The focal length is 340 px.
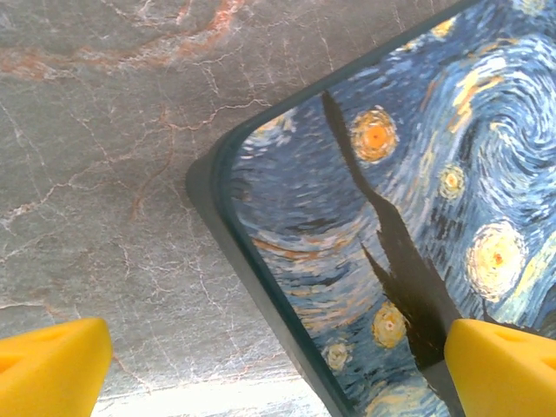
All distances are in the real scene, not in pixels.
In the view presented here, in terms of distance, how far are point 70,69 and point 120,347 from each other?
106 millimetres

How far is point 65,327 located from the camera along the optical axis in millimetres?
85

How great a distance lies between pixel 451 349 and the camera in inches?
3.62

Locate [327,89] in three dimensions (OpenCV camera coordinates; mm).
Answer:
(12, -28, 78)

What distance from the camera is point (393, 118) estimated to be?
8.4 cm

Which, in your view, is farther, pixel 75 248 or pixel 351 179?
pixel 75 248

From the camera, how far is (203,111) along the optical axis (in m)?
0.139

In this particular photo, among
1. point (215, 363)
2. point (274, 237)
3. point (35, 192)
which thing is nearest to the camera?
point (274, 237)

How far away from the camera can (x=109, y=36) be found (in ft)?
0.412

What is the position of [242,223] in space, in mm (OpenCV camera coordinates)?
(-7, 3, 74)

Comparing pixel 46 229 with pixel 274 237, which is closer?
pixel 274 237

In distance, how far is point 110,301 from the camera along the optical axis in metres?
0.131

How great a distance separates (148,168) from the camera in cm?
13.3

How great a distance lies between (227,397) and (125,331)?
54mm

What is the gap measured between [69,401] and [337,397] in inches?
2.46

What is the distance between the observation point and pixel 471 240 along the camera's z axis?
9.5 cm

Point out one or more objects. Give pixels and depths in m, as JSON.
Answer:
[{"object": "box", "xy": [408, 174], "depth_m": 0.086}, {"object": "grey table", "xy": [105, 174], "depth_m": 0.128}]

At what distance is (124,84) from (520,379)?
5.76 inches
